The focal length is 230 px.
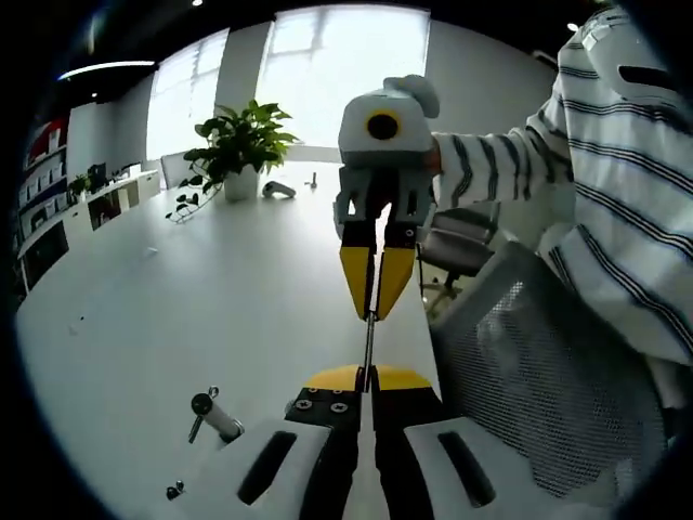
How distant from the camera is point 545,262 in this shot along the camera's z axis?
0.184 m

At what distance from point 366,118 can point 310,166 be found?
151.4 cm

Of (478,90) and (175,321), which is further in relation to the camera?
(478,90)

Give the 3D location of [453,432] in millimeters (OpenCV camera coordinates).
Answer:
(27, 50, 51)

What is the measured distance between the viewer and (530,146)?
0.813 feet

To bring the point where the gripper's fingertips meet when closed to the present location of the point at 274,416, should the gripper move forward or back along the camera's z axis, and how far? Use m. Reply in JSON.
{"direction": "forward", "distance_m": 0.054}

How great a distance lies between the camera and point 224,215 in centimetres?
57.4

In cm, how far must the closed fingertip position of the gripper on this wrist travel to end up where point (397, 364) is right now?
14.4

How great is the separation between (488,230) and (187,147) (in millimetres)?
3630

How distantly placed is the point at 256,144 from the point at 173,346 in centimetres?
68.1

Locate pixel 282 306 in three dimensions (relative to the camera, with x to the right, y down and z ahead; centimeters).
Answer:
(-11.2, 5.6, 30.3)

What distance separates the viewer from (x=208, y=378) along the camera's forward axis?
7.22 inches

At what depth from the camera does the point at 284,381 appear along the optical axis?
0.676 feet

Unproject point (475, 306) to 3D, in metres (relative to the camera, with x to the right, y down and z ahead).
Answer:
(0.140, 0.050, 0.257)

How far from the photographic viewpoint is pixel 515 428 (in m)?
0.141

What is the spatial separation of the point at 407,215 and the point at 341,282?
0.741 feet

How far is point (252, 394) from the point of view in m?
0.184

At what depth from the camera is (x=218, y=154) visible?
1.874ft

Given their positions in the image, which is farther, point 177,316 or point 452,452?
point 177,316

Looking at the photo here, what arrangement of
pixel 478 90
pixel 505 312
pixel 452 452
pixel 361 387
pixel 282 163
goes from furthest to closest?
pixel 478 90, pixel 282 163, pixel 505 312, pixel 361 387, pixel 452 452

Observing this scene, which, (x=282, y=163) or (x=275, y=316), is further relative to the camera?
(x=282, y=163)

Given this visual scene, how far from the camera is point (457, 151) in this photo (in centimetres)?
24.5

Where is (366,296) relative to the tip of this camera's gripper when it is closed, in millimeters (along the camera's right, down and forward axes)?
(-1, -39, 28)

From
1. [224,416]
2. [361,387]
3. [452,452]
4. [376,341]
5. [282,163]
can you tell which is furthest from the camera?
[282,163]

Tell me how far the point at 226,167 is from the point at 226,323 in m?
0.566

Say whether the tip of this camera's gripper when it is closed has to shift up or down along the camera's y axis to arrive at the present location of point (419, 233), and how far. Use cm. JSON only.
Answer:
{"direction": "up", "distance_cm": 8.2}

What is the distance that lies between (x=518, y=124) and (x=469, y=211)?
5.230ft
